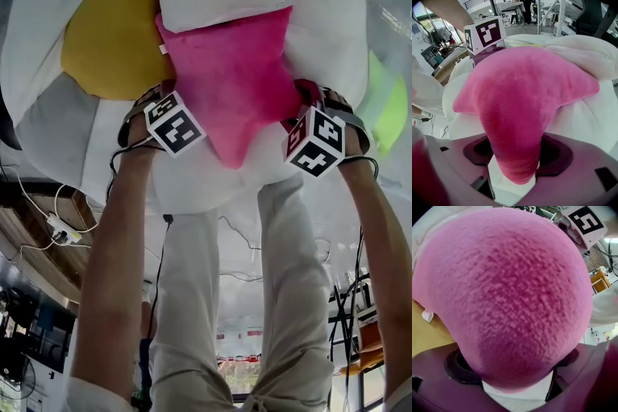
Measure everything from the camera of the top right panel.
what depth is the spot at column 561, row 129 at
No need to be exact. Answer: around 3 inches
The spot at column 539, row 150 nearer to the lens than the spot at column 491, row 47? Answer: yes
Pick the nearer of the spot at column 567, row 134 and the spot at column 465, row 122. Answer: the spot at column 567, row 134
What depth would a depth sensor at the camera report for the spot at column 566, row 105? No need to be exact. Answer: around 4 inches
